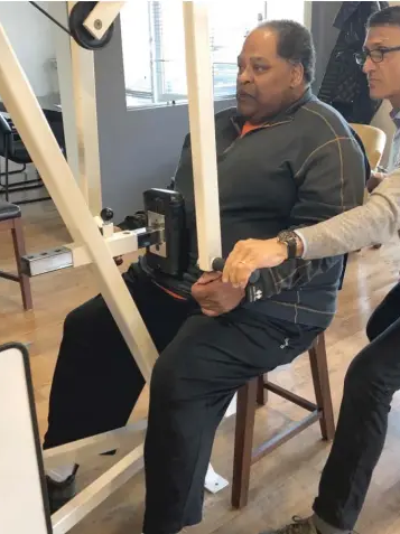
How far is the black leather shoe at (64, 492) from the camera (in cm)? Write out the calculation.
Opposite edges: (78, 464), (50, 513)
Physical size parallel to the image plane ≈ 15.5 cm
Size in the image = √((78 - 50)² + (513 - 464)²) = 56 px
Focal length ≈ 630 px
Depth = focal length × physical size / size in the image = 630 × 15.5 / 56 = 174.4 cm
